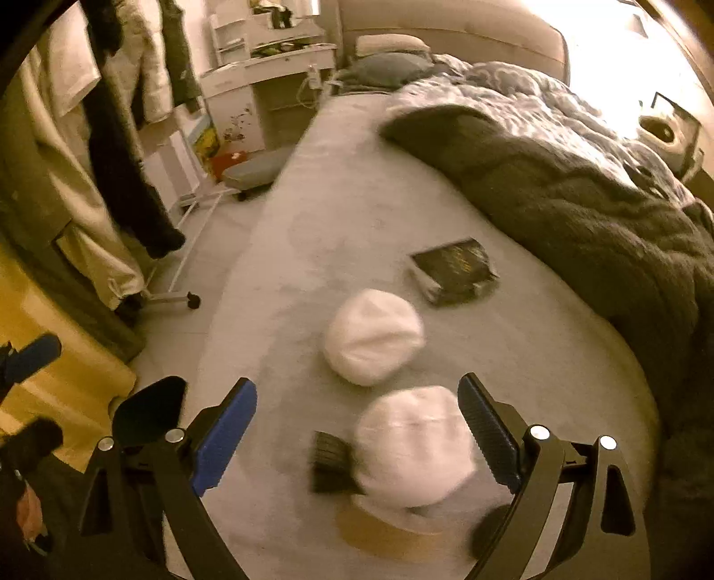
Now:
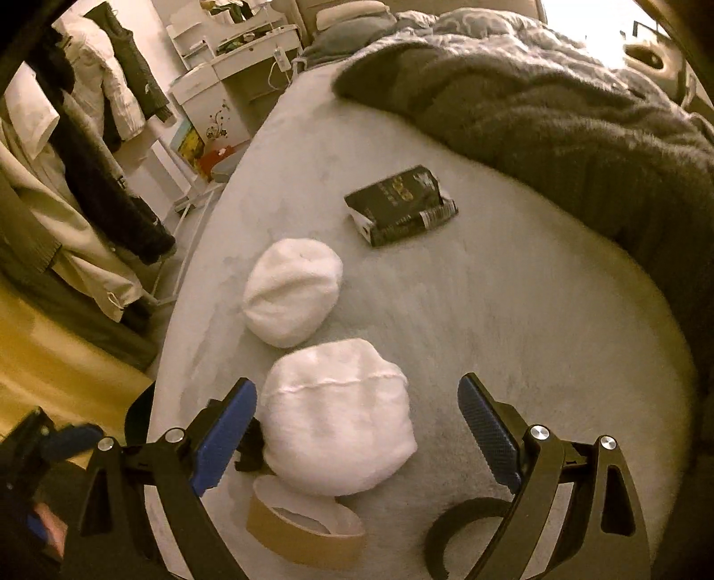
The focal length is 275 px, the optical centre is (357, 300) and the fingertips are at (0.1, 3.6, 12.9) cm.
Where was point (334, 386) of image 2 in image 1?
[432, 422]
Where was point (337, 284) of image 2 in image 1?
[422, 340]
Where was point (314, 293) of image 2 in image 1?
[406, 345]
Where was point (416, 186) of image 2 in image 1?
[471, 258]
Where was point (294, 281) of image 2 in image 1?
[393, 334]
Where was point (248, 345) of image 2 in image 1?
[316, 377]
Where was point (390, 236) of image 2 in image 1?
[449, 299]
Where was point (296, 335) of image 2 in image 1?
[380, 377]
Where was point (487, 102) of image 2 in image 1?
[531, 188]
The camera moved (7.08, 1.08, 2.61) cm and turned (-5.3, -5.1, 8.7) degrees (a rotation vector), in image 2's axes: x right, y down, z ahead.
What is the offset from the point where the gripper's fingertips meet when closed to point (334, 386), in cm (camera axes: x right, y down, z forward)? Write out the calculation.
In image 1: (432, 422)
Lens distortion: too large to triangulate
Depth by eye ≈ 10.9 cm
Right of the camera = (x - centre x) · depth / focal length = (334 - 357) · 10.9 / 275 = -0.9 cm
Down from the camera = (y - centre y) · depth / focal length = (386 - 300) · 10.9 / 275 = 3.4 cm
Offset = (right, down, depth) - fingertips = (-0.9, 3.4, 10.9) - (0.1, 3.6, 12.9) = (-1.0, -0.2, -2.0) cm
Would closing now pinch that exact spot? yes
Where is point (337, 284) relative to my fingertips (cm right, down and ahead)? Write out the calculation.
In image 1: (422, 340)
Lens distortion: small
With the camera's turn undone = (422, 340) rotated by (5.3, 5.1, -8.7) degrees = (451, 303)
Disparity in x = 451 - 337 = 114 px
Pixels from centre = 451 - 357 = 94 px
Depth = (focal length · move right - pixels from centre · move ahead) / disparity = (275 · 7.08 - 94 · 2.61) / 114 = (1947 - 245.34) / 114 = 1701.66 / 114 = 14.9 cm
Right of the camera = (x - centre x) · depth / focal length = (337 - 357) · 14.9 / 275 = -1.1 cm
Down from the camera = (y - centre y) · depth / focal length = (284 - 300) · 14.9 / 275 = -0.9 cm
Offset = (right, down, depth) - fingertips = (-1.1, -0.9, 14.9) - (0.1, 3.6, 12.9) = (-1.2, -4.5, 2.0) cm
Would closing now pinch that exact spot? no
